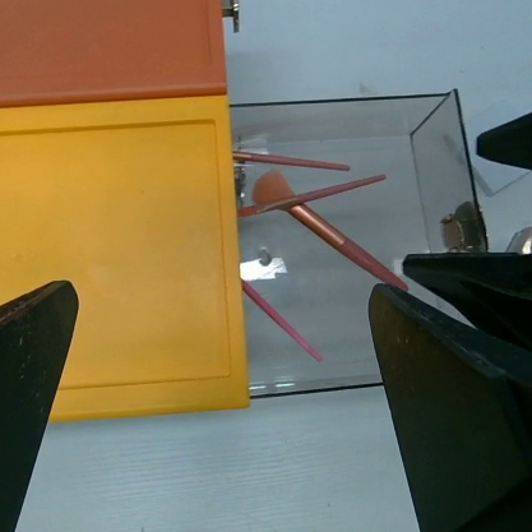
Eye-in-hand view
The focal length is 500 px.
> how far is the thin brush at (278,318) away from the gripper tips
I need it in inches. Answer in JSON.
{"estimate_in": 13.1}
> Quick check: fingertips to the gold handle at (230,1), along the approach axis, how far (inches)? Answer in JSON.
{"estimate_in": 8.9}
